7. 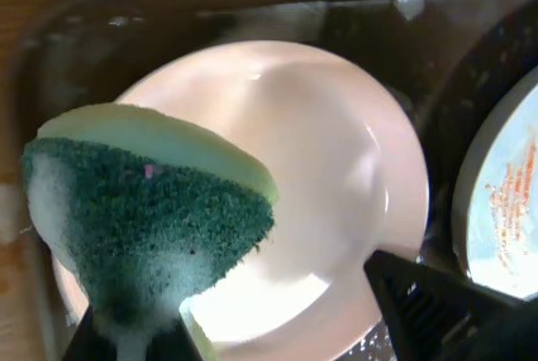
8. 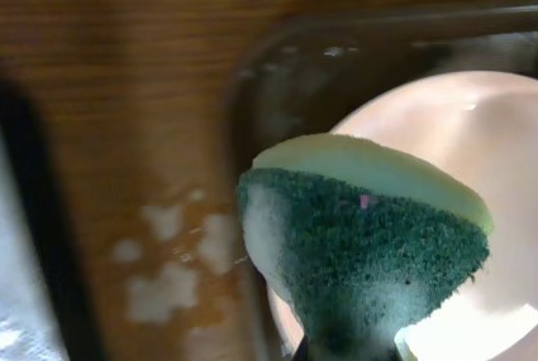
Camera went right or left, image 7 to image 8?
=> left
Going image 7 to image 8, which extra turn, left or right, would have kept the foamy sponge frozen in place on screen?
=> right
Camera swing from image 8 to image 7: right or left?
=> right
